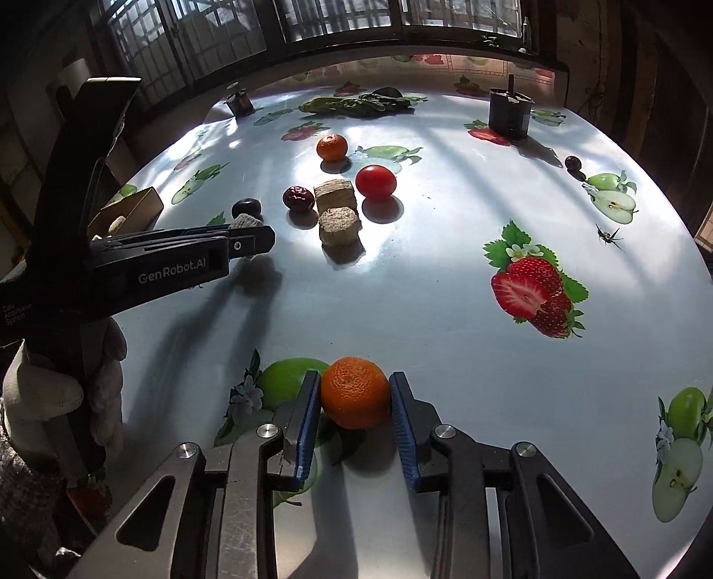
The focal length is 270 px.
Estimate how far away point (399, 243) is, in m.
0.183
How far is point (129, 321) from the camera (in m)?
0.193
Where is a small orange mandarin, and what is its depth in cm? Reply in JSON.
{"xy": [355, 392], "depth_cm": 10.7}
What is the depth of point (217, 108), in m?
0.554
